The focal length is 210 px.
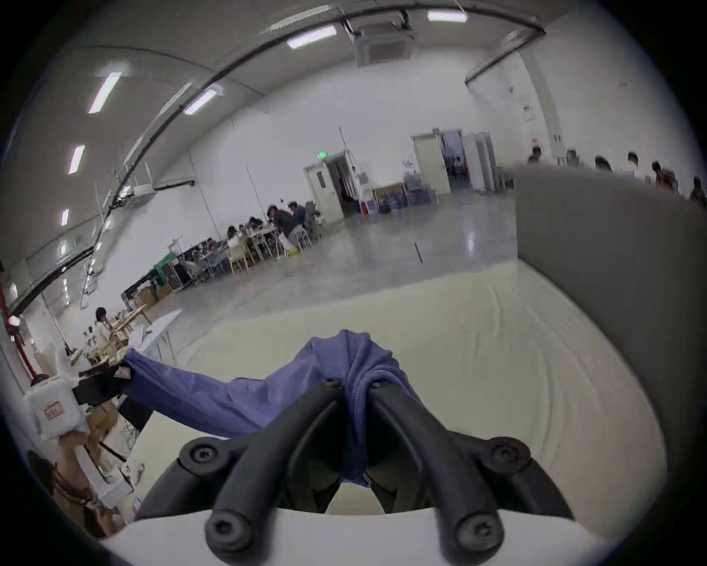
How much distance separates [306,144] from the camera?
572.7cm

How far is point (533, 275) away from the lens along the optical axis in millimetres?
735

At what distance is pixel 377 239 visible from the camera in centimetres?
381.7

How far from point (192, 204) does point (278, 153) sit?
14.567ft

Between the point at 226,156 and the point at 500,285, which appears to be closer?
the point at 500,285

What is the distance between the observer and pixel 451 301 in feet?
2.640

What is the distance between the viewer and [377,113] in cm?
510.1

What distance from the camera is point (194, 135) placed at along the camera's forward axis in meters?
4.934

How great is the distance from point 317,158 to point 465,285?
671.4cm

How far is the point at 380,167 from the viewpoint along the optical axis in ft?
19.536

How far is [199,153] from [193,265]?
182.96 inches

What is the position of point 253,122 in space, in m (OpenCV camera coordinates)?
(-3.448, -5.583, 5.301)

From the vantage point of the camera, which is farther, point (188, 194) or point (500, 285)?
point (188, 194)

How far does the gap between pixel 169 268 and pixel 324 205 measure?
6416 mm

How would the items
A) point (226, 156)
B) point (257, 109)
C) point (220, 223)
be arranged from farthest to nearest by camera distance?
point (220, 223)
point (226, 156)
point (257, 109)

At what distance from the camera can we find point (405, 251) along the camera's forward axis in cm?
291.0

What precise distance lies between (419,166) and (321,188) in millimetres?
3268

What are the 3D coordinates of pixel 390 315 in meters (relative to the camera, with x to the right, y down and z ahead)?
(0.153, 0.136, 0.862)

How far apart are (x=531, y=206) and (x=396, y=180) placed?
245.60 inches

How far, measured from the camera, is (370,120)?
17.185 ft

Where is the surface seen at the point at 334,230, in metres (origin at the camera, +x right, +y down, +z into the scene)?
(-0.516, -1.462, 5.694)

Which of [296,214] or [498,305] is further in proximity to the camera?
[296,214]

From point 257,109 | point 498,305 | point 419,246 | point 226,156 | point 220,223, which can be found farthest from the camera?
point 220,223
